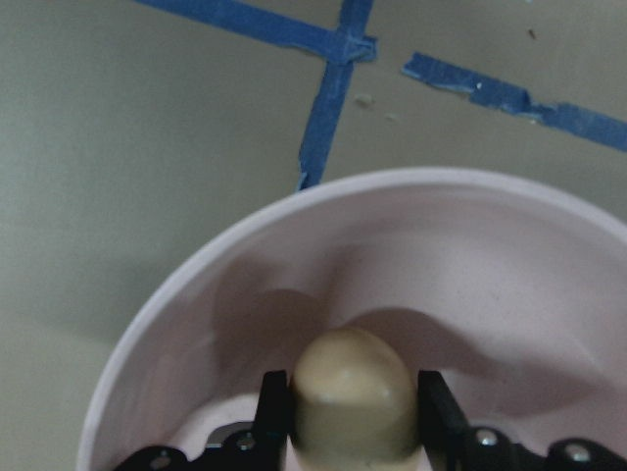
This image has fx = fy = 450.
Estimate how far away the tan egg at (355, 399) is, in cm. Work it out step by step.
Physical size ≈ 3.6 cm
Edge pixels: (295, 400), (416, 398)
Size in the image = sqrt((416 - 295)^2 + (400 - 398)^2) = 121 px
Distance = focal length * physical size / size in the image = 450 * 3.6 / 121 = 13.4 cm
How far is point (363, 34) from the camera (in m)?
0.151
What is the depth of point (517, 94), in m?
0.156
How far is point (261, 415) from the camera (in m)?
0.127
